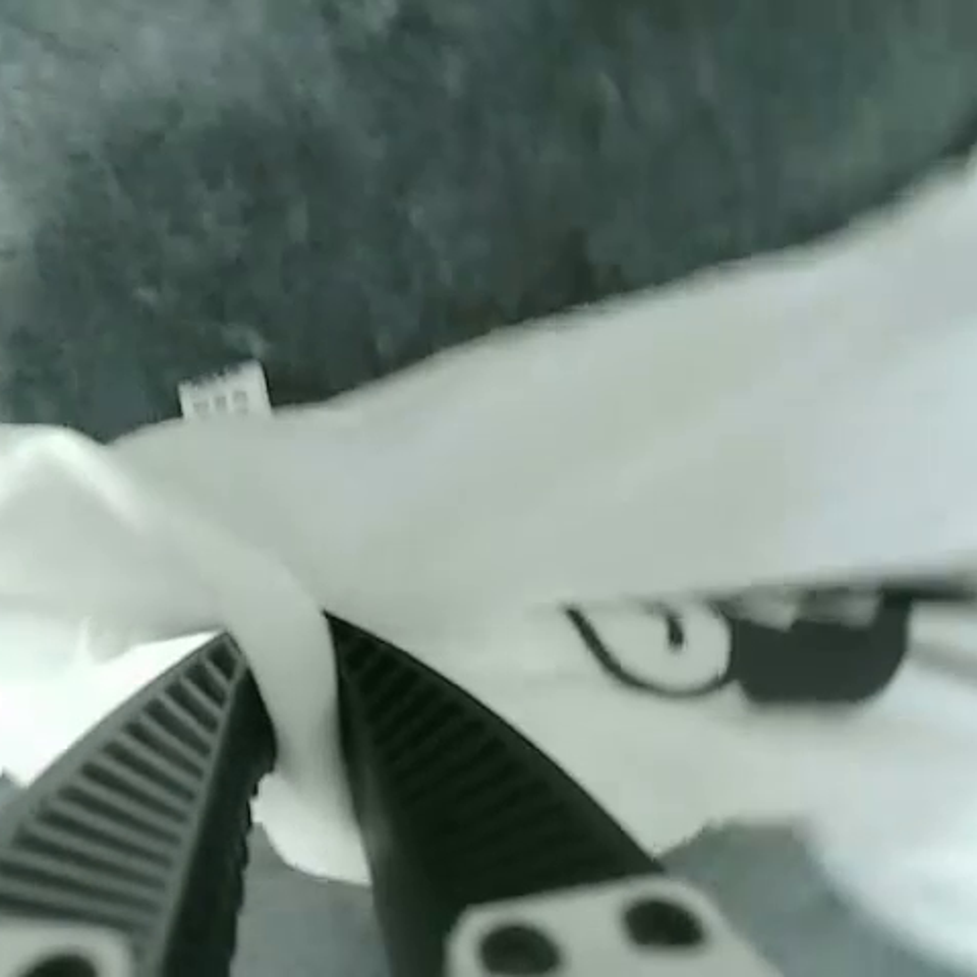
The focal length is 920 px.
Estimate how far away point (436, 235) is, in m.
0.153
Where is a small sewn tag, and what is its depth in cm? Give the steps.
Position in the image: (220, 393)
Edge pixels: (179, 400), (265, 386)
Span in pixels = sqrt((265 - 179)**2 + (400 - 386)**2) = 87 px
Real span ~ 1.6 cm
Depth = focal length * real span / span in pixels = 920 * 1.6 / 87 = 16.9 cm
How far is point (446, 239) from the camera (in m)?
0.153
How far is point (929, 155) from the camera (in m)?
0.150
